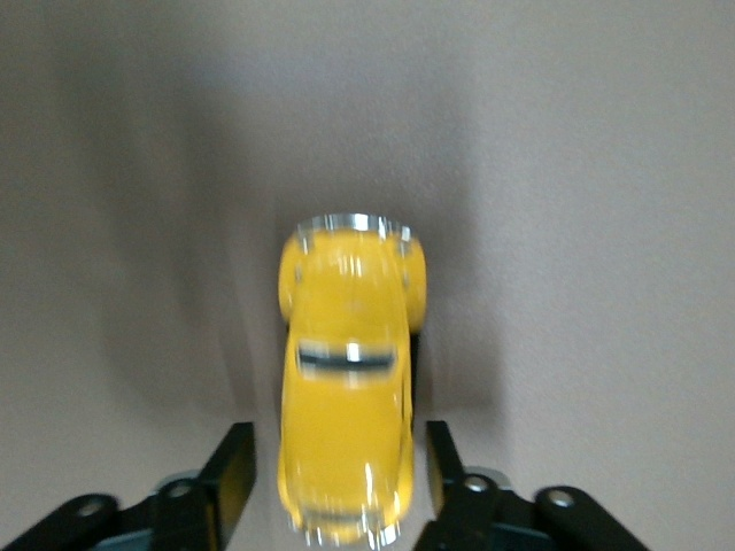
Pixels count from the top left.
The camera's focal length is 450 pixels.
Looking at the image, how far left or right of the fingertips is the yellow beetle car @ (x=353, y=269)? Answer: The off-center distance of the yellow beetle car from the gripper centerline is 0.006 m right.
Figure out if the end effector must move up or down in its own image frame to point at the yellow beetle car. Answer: Seen from the hand camera, aiming at the yellow beetle car calls for a shift up.
